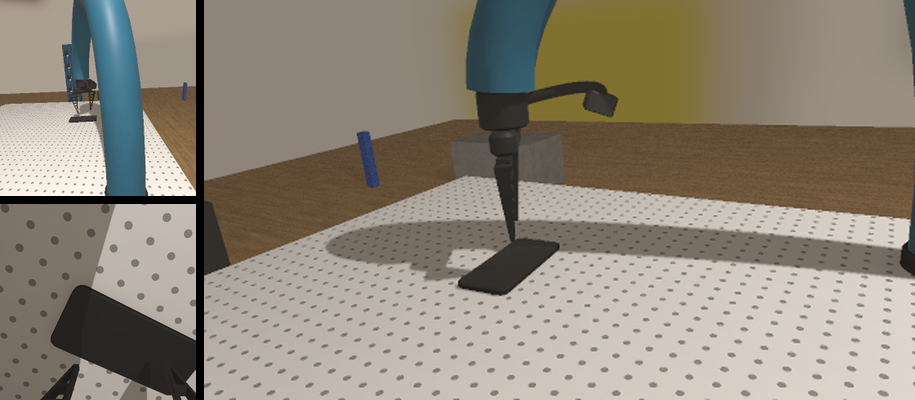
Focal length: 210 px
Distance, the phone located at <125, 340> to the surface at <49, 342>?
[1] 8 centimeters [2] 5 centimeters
[1]
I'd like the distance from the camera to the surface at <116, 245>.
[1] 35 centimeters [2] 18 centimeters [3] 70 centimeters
[2]
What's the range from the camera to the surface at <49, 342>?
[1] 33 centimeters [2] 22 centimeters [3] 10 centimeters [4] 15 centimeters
[2]
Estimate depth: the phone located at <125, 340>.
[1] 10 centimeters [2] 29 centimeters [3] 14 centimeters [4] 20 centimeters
[4]
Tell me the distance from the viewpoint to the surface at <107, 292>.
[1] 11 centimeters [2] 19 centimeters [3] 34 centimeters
[2]
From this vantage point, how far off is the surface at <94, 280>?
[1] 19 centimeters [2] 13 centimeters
[1]
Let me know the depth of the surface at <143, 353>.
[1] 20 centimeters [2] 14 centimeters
[1]
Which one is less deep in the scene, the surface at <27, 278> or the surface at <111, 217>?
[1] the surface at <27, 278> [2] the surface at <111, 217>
[2]
